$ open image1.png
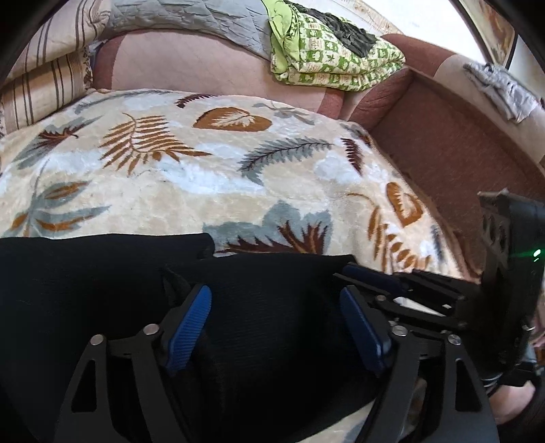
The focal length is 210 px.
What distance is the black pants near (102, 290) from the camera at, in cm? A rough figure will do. 9 cm.
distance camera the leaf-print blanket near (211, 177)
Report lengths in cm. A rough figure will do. 22 cm.
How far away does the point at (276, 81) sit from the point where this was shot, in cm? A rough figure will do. 48 cm.
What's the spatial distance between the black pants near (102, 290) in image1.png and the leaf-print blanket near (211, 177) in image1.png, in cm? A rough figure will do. 16 cm.
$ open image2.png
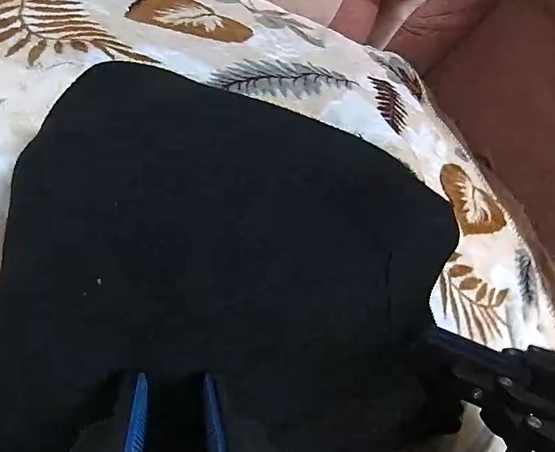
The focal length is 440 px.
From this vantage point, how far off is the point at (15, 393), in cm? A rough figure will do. 9 cm.
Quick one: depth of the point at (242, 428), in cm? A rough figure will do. 9 cm.
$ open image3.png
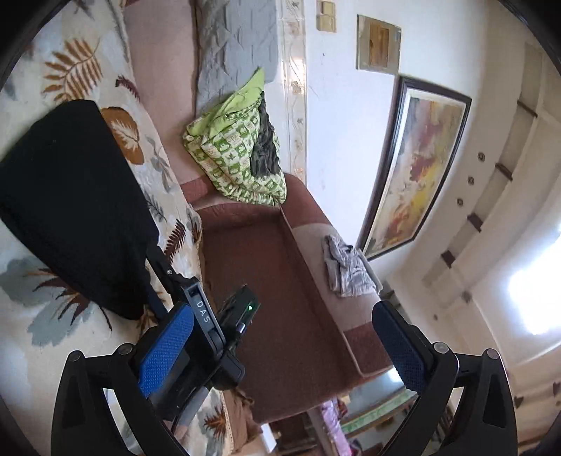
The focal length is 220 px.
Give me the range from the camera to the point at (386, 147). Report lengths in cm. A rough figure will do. 129 cm.
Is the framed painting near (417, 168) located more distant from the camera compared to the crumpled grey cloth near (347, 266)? Yes.
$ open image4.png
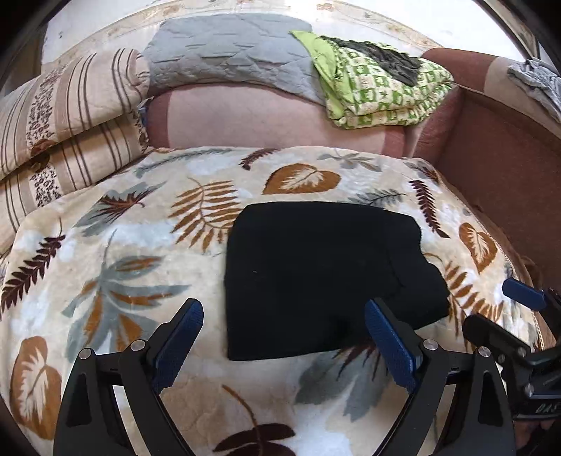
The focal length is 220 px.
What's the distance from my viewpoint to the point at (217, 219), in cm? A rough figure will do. 27 cm.
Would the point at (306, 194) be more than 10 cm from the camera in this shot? Yes.
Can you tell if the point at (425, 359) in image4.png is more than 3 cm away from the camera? Yes.
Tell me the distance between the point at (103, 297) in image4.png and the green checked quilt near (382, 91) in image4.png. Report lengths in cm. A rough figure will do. 65 cm.
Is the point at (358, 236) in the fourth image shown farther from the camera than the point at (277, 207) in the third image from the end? Yes.
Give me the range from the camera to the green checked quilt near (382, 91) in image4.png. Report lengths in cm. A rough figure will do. 40 cm.
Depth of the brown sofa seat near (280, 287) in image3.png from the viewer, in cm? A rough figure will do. 72 cm.
